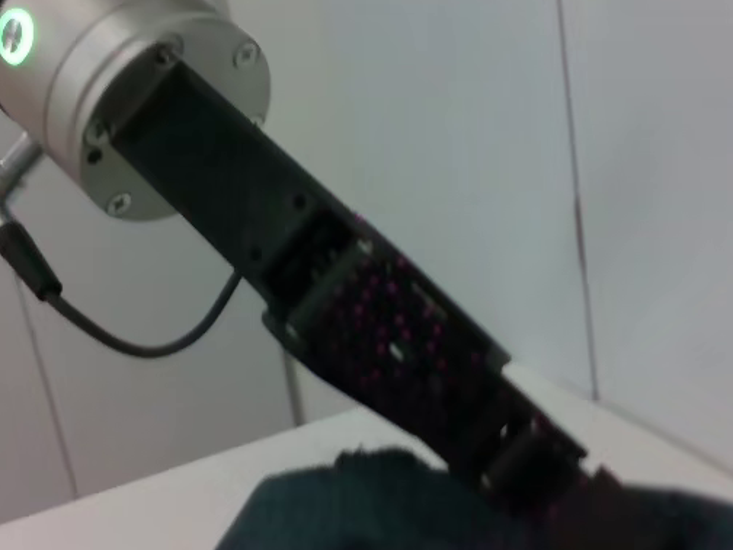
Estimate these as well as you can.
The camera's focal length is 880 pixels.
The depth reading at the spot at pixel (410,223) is 77.1 cm.
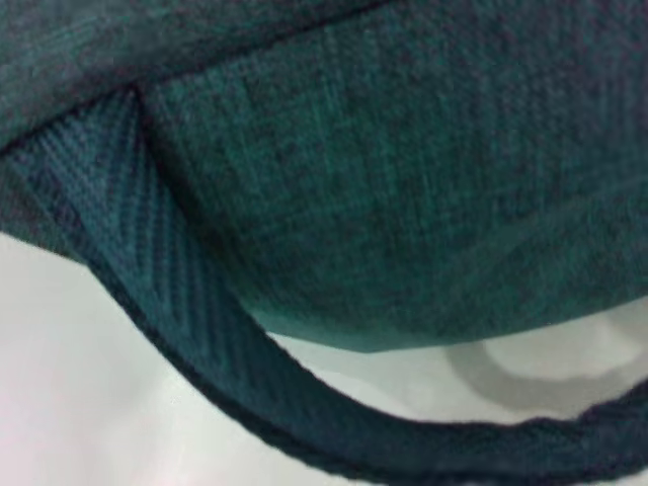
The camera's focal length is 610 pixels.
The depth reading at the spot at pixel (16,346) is 25.0 cm.
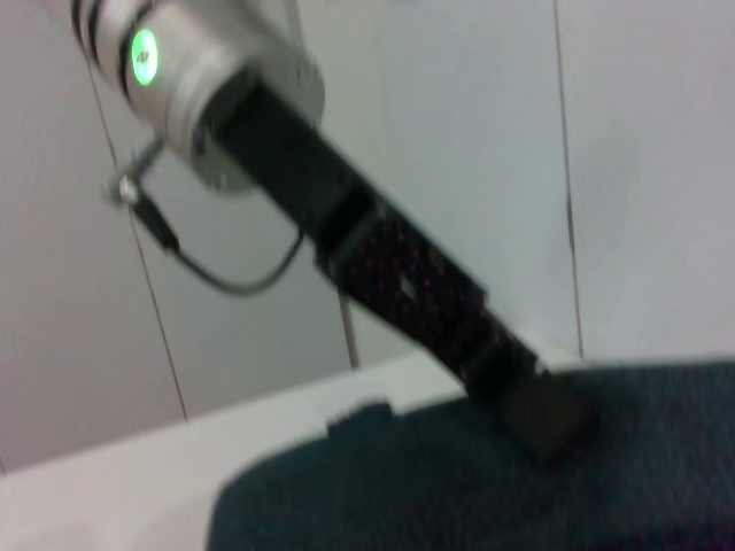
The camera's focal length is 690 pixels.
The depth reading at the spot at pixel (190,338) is 139.1 cm.
